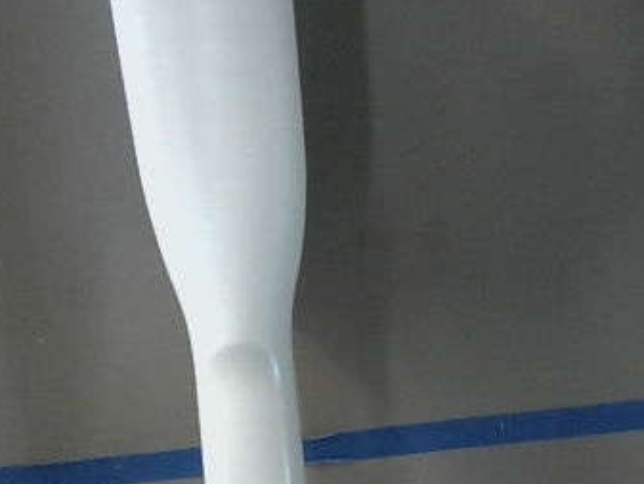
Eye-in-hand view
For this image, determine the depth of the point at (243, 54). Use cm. Around 18.9 cm
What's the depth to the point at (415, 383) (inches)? Around 10.5 in
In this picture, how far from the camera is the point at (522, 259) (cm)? Around 26.1 cm
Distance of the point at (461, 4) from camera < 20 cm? No
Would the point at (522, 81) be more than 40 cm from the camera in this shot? No
